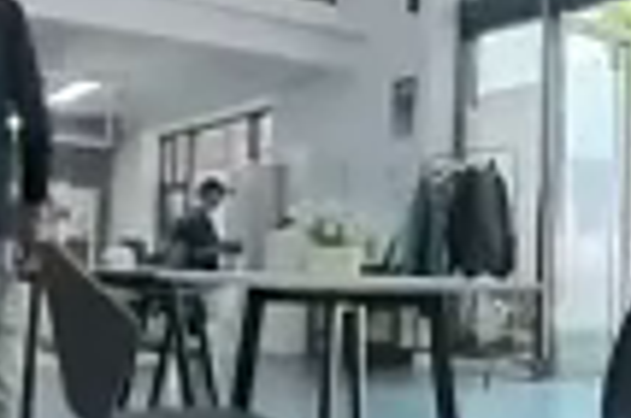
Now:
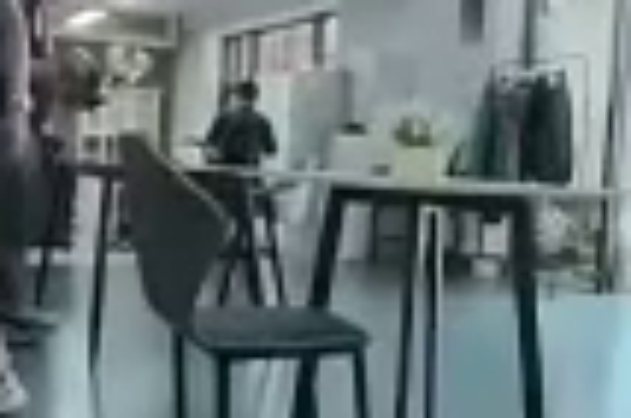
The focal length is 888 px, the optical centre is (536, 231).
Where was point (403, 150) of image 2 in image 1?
[318, 249]
